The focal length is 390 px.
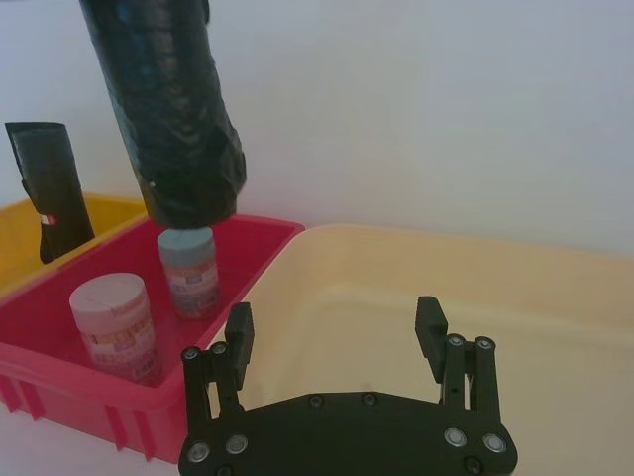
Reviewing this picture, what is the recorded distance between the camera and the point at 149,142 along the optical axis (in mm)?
155

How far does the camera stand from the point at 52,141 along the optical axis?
377 mm

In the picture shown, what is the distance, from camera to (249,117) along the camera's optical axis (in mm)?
423

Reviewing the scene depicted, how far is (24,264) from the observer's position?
1.513 feet

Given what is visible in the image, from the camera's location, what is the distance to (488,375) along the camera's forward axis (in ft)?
0.453

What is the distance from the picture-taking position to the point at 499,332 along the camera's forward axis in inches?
14.14

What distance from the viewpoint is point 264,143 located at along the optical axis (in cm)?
43.1

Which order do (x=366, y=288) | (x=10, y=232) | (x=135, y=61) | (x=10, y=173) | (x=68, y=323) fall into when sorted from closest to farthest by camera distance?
(x=135, y=61), (x=68, y=323), (x=366, y=288), (x=10, y=232), (x=10, y=173)

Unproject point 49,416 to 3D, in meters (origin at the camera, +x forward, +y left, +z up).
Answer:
(0.274, 0.192, -0.127)

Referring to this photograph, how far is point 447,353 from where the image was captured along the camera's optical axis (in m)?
0.146

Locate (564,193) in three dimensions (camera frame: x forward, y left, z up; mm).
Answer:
(345, -219, 39)

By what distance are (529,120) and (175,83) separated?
0.298 m

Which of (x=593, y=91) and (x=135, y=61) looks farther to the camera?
(x=593, y=91)

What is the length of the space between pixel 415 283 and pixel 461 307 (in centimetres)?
5.0

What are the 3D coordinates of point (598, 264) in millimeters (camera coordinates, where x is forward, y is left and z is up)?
(332, -241, -23)

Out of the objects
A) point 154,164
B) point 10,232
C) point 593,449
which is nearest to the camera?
point 154,164

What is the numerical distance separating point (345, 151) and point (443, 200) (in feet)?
0.366

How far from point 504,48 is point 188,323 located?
0.364 m

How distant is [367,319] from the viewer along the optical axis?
0.382 m

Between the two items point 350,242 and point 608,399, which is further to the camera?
point 350,242

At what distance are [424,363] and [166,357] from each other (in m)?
0.220

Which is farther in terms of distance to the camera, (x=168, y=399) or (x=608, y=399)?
(x=608, y=399)

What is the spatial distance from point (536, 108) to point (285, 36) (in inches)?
9.22
